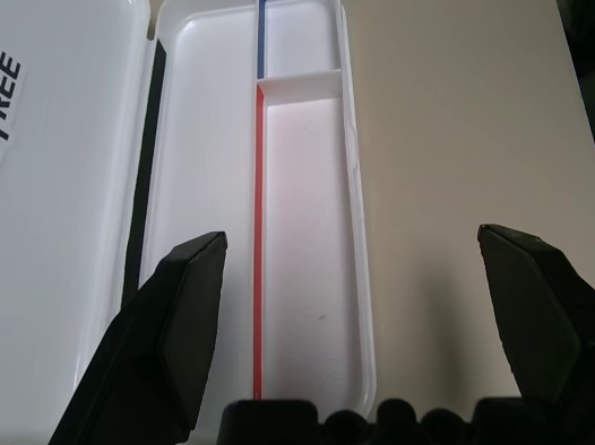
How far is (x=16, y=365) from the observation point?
0.134m

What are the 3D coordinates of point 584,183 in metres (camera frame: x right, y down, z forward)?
(0.114, -0.016, 0.171)

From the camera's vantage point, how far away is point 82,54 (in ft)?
0.601

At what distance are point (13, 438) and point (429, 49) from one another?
0.712 ft

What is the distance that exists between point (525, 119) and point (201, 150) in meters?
0.139

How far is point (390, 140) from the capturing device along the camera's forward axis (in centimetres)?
19.0

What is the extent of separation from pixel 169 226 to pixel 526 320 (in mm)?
134

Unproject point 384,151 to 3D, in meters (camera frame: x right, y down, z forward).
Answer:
(0.037, -0.030, 0.188)

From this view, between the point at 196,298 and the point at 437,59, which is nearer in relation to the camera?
the point at 196,298

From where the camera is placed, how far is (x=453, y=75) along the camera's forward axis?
7.86 inches

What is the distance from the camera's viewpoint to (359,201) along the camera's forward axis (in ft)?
0.566

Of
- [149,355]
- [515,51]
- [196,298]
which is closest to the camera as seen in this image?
[149,355]

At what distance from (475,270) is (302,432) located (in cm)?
11.7

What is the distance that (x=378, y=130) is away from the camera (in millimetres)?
193

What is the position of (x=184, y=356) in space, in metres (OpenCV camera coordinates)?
(-0.023, 0.027, 0.090)

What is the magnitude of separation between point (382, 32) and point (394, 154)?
0.228ft

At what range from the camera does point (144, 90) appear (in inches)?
7.85

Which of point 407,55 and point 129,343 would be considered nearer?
point 129,343

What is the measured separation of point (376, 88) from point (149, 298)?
0.150 metres

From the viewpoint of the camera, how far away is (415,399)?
0.483 ft

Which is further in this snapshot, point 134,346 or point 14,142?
point 14,142

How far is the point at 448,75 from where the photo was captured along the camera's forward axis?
0.656 ft

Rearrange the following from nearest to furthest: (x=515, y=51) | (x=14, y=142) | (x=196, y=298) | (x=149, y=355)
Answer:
1. (x=149, y=355)
2. (x=196, y=298)
3. (x=14, y=142)
4. (x=515, y=51)
